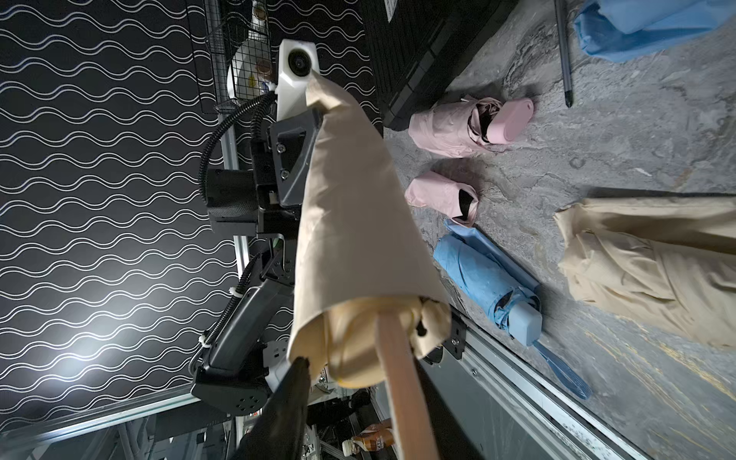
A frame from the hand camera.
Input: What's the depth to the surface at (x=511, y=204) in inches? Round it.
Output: 14 inches
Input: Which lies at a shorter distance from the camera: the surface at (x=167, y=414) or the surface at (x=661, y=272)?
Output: The surface at (x=661, y=272)
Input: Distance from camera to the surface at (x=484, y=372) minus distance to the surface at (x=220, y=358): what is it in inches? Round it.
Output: 2 inches
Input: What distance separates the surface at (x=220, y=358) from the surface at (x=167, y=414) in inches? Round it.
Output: 23 inches
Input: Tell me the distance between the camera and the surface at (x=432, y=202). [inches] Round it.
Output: 17 inches
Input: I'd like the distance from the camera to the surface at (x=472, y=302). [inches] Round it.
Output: 17 inches
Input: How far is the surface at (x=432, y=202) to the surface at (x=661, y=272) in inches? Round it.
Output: 11 inches
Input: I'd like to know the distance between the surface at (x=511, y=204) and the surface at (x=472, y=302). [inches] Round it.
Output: 7 inches
